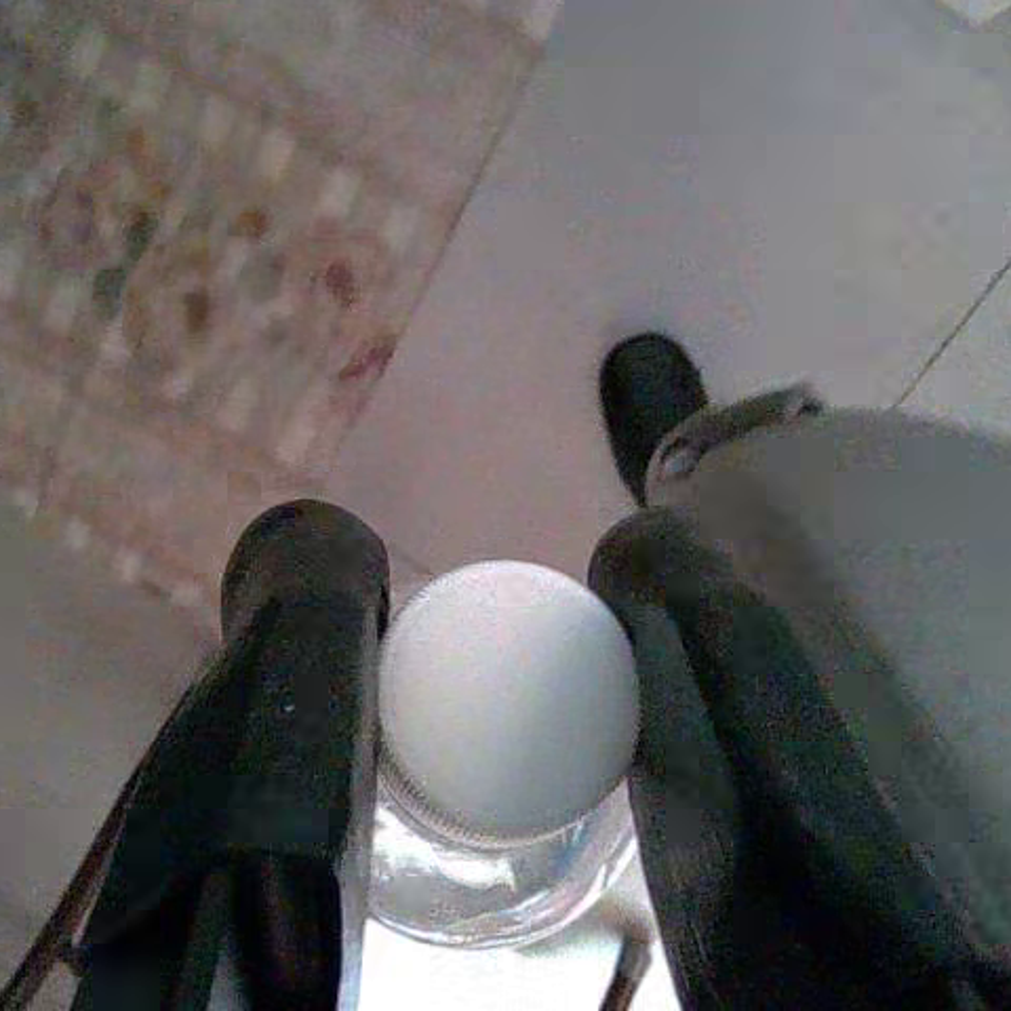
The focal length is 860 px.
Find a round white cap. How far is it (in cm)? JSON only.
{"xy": [506, 683], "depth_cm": 8.2}
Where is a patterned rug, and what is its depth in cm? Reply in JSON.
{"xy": [180, 209], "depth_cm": 62.7}
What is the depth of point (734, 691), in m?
0.069
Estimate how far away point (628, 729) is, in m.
0.081
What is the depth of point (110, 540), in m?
0.694
